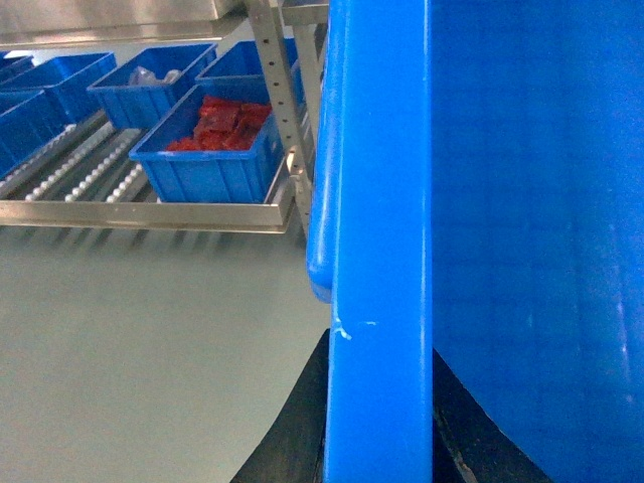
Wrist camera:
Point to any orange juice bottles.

Not found

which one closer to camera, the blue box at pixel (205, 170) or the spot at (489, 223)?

The spot at (489, 223)

